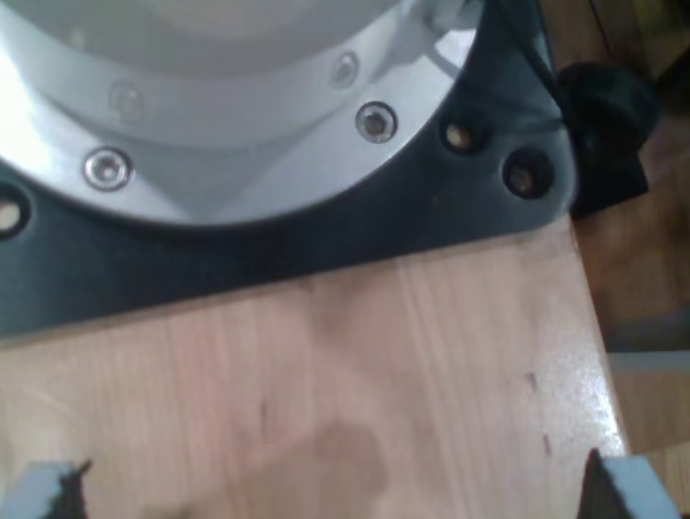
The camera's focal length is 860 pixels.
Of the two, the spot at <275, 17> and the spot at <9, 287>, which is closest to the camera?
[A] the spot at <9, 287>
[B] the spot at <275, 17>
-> B
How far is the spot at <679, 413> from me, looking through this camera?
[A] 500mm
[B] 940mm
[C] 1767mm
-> B
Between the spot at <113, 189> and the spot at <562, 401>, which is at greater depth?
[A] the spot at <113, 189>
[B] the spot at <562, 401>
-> B
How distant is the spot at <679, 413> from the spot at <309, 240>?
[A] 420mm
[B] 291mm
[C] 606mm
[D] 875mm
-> D
